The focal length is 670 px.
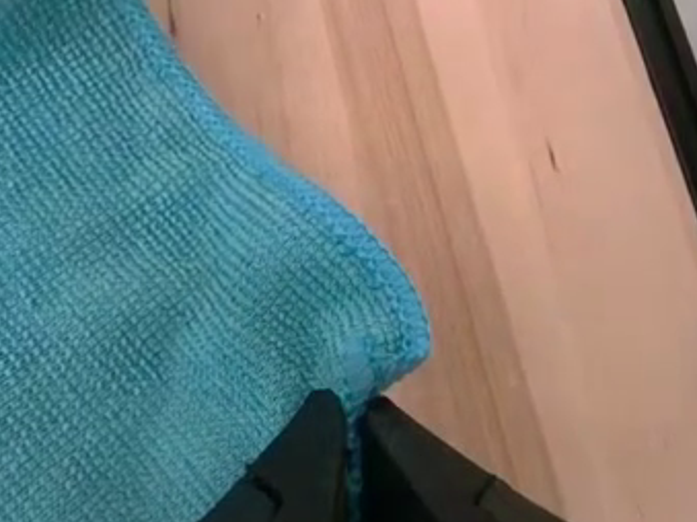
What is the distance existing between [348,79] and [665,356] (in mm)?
98

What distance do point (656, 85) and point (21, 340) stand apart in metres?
0.173

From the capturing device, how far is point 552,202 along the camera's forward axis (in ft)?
0.535

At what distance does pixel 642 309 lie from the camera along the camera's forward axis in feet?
0.535

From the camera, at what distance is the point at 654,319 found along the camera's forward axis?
0.163 meters

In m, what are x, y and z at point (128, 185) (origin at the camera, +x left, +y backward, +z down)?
(0.040, -0.117, -0.013)

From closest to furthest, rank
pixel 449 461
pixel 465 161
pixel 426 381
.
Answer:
pixel 449 461 < pixel 426 381 < pixel 465 161

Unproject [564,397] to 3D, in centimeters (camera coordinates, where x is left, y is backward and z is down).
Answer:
(-4.6, -14.6, 3.0)

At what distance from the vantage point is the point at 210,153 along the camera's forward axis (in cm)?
12.3

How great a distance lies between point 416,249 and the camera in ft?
0.471

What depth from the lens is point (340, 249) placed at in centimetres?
11.6

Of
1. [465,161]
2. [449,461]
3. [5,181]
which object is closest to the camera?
[449,461]

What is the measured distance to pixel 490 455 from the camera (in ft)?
0.441

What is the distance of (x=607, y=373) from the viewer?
0.153m

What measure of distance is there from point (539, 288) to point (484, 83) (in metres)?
0.052

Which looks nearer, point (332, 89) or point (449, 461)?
point (449, 461)

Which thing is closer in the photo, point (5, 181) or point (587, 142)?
point (5, 181)

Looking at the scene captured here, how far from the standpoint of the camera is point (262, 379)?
11.2cm

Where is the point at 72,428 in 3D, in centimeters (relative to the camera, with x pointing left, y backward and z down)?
(4.4, -10.1, 2.7)

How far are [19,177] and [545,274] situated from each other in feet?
0.366

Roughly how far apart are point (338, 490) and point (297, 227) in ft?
0.184
